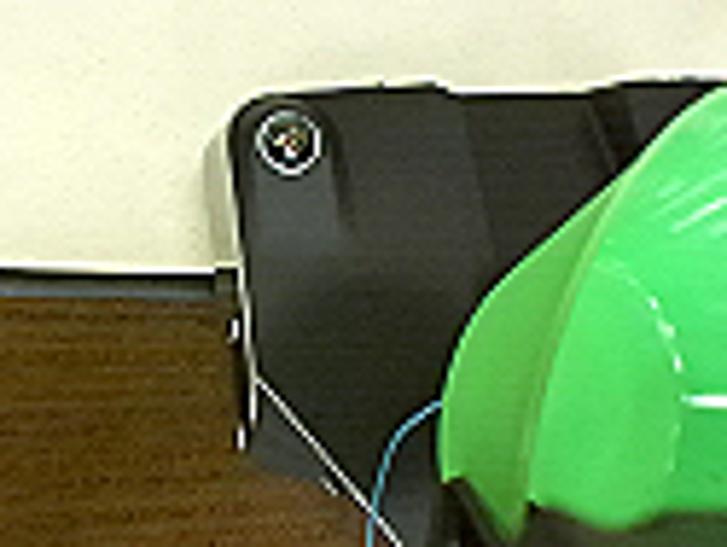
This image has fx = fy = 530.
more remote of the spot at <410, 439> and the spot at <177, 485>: the spot at <177, 485>
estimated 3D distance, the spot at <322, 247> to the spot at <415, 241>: 3.4 inches
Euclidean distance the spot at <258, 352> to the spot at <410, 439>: 5.6 inches
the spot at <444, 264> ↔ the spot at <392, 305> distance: 2.5 inches
